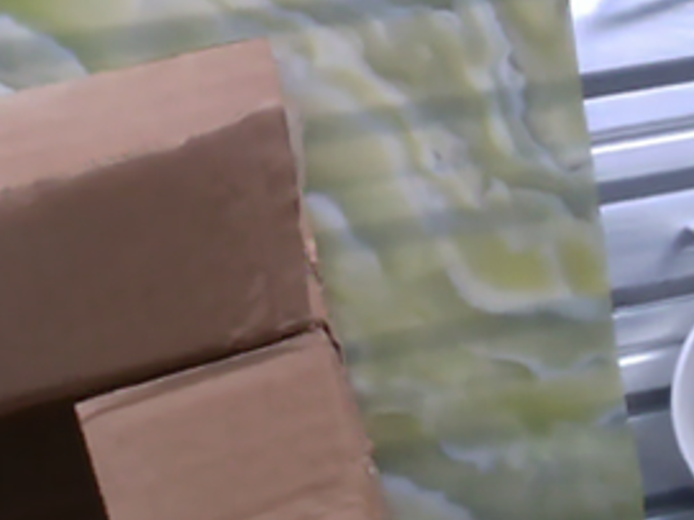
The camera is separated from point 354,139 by 0.41 meters.
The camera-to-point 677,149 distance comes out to 0.44 meters.
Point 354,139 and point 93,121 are 0.09 meters apart.
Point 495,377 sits 0.42 meters from the camera.
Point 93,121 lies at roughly 0.38 meters from the camera.
